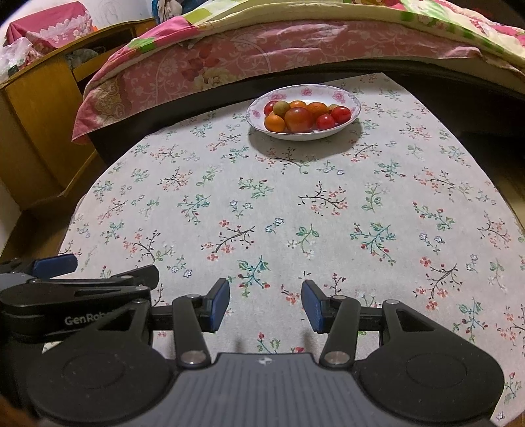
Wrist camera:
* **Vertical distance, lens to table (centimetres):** 20.4
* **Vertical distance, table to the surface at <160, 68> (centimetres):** 12.6
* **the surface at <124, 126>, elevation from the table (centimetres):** 3.5
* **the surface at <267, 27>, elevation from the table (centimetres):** 14.9
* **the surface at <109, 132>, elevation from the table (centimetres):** 3.6
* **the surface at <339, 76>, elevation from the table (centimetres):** 3.4
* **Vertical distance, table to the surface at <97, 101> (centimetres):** 12.3
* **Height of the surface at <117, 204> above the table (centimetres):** 0.0
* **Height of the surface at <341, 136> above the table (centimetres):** 0.0
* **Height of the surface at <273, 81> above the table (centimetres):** 4.0
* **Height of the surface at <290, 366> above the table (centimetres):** 14.0
